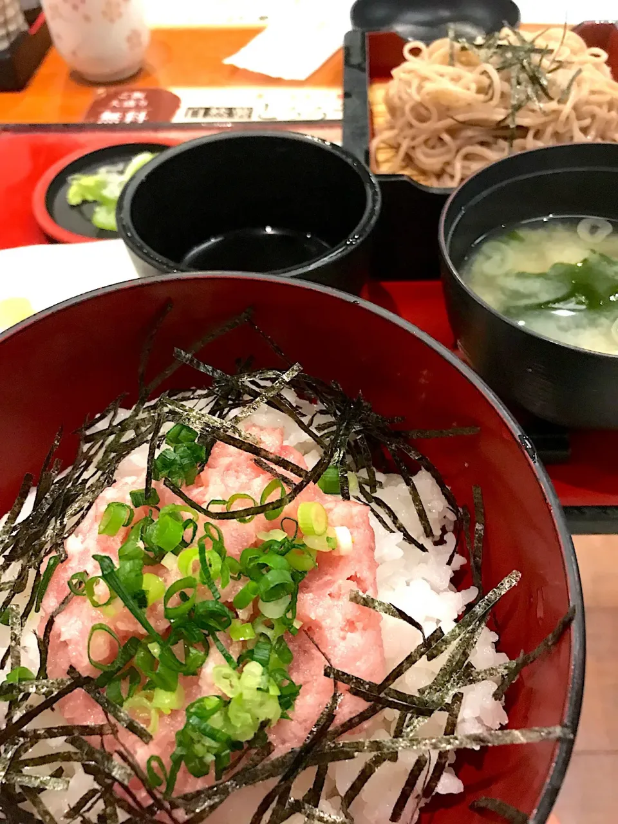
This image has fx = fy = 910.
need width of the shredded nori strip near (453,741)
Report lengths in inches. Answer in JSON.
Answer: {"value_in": 0.1}
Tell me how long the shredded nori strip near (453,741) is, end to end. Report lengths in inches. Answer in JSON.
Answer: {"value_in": 1.9}
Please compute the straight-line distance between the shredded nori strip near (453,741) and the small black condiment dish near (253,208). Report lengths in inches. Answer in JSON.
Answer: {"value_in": 8.9}
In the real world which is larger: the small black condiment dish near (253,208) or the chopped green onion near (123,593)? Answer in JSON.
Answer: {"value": "small black condiment dish"}
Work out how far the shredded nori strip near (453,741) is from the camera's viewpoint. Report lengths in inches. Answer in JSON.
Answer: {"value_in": 7.1}
